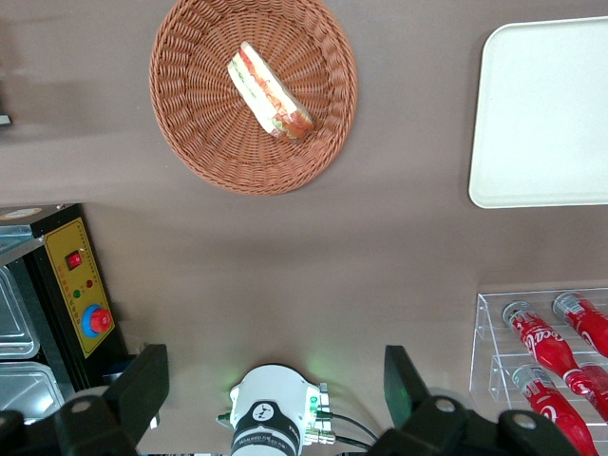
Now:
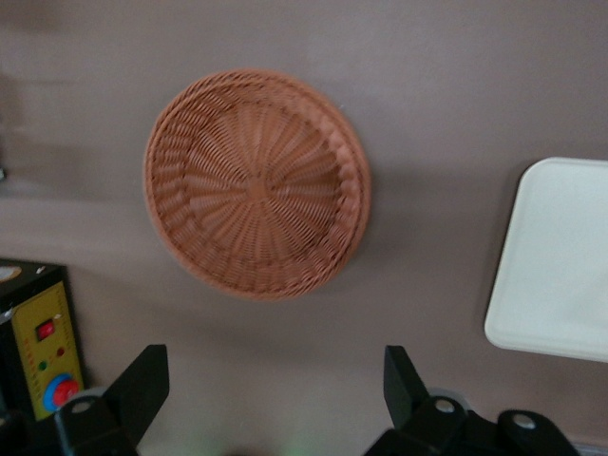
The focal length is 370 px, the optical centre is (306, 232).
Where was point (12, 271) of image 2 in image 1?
[33, 210]
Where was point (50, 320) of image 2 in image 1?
[76, 252]
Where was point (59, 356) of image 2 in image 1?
[89, 288]
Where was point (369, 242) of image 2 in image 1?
[360, 130]
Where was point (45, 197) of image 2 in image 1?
[52, 137]
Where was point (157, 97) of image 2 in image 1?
[150, 19]
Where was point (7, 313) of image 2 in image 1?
[40, 239]
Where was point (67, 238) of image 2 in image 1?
[80, 176]
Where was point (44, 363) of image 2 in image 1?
[77, 291]
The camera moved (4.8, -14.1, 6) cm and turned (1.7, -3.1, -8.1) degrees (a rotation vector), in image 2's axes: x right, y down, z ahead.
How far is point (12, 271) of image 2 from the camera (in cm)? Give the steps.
In image 1: (33, 210)
Lens distortion: small
Without the rotation = (33, 210) rotated by (-1.7, 3.1, 8.1) degrees = (68, 186)
Parallax in y = 186 − 271 = -85 px
Pixels from centre = 186 − 232 = -46 px
Depth = (focal length × move down − pixels from centre × move ahead) / parallax = (370 × (-14.1) − (-46) × 6) / (-85) = (-5217 − (-276)) / (-85) = -4941 / (-85) = 58.1 cm
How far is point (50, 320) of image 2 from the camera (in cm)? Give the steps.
In image 1: (76, 252)
Lens distortion: small
Without the rotation = (76, 252) rotated by (-1.7, 3.1, 8.1) degrees = (101, 232)
Parallax in y = 232 − 320 = -88 px
Pixels from centre = 232 − 232 = 0 px
Depth = (focal length × move down − pixels from centre × move ahead) / parallax = (370 × (-14.1) − 0 × 6) / (-88) = (-5217 − 0) / (-88) = -5217 / (-88) = 59.3 cm
